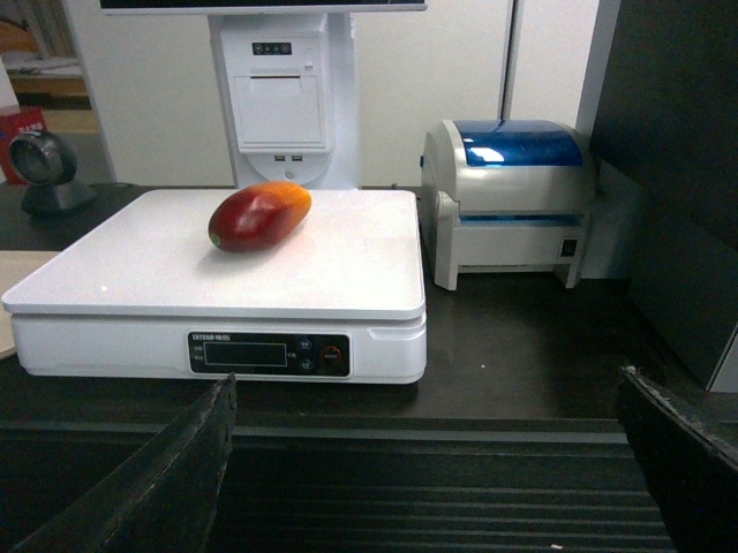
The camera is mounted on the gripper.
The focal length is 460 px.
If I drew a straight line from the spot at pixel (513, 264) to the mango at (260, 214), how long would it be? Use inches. 11.5
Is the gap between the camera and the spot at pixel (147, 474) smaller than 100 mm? yes
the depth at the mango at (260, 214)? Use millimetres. 420
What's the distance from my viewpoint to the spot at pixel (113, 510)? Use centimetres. 6.4
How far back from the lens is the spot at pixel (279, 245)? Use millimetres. 459
